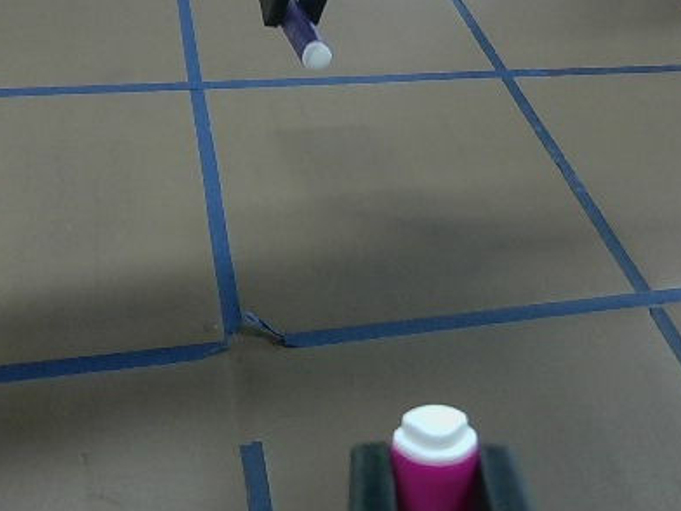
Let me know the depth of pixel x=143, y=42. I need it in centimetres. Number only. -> 61.6
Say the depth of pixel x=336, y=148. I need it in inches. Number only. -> 21.3
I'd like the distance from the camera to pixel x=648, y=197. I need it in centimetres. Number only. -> 53.3
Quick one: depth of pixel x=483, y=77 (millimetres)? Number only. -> 623
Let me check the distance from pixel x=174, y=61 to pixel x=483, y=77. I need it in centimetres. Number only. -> 23.8
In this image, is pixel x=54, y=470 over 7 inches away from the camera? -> yes
